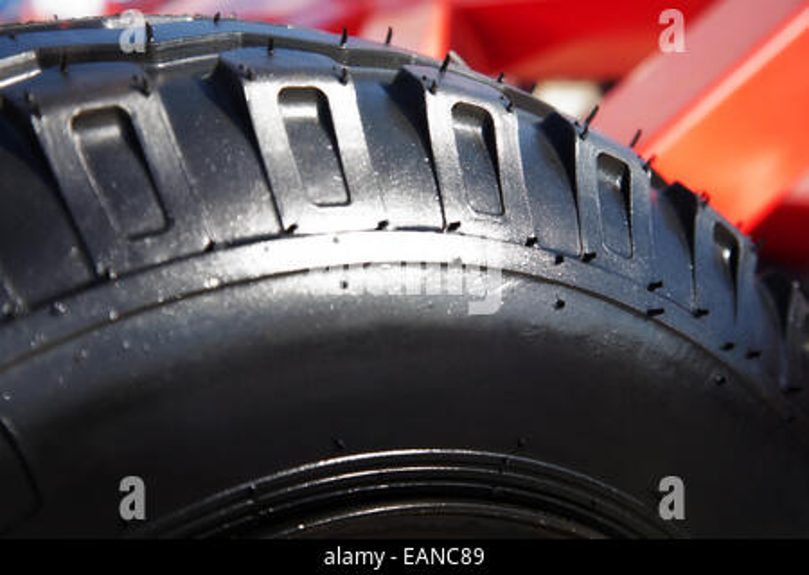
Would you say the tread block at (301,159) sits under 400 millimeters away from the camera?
no

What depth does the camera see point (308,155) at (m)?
Maybe 0.615 meters.

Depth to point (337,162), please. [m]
Around 0.620 meters.

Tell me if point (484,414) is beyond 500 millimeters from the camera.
yes

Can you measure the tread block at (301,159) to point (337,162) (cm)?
I get 1.5 centimeters.

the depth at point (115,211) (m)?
Depth: 0.579 meters.

